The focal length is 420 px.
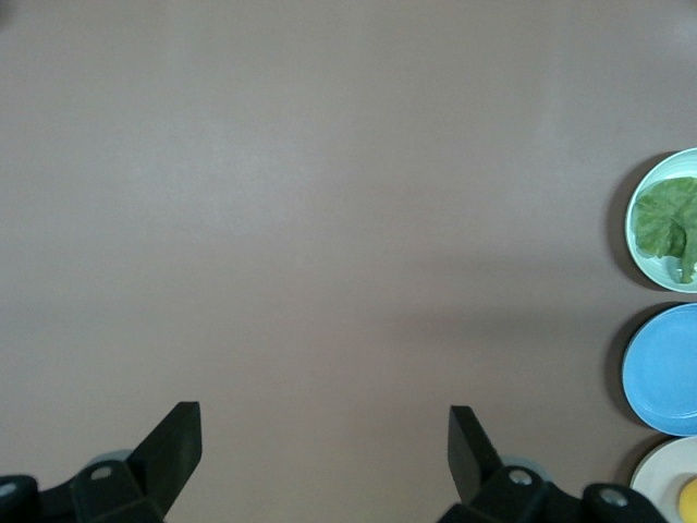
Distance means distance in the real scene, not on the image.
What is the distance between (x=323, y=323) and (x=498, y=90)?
0.406 meters

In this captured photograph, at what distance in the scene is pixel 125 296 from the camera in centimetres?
61.4

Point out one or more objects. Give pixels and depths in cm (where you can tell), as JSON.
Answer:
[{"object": "lettuce", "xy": [667, 215], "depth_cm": 58.3}, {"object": "mint plate", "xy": [633, 247], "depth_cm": 58.8}, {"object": "beige plate", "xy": [653, 479], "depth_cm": 62.7}, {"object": "lemon", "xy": [688, 501]}]

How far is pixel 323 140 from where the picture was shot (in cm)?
58.6

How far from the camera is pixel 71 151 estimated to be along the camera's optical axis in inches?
23.23

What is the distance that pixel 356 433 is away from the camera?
0.636 m

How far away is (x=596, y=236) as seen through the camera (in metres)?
0.600

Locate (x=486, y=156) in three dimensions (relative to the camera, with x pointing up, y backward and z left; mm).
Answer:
(153, -587, -187)

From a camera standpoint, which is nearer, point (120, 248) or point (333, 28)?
point (333, 28)

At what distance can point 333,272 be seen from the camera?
1.993 ft

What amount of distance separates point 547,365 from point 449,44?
1.570ft

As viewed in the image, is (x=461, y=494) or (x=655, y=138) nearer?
(x=461, y=494)

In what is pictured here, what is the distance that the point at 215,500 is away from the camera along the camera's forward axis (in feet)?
2.132

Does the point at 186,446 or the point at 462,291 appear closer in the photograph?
the point at 186,446

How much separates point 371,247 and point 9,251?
526mm

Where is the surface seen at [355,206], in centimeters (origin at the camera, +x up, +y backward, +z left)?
(8.4, -59.6, -0.5)

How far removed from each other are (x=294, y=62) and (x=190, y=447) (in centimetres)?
55.0

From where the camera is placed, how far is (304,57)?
0.574 metres
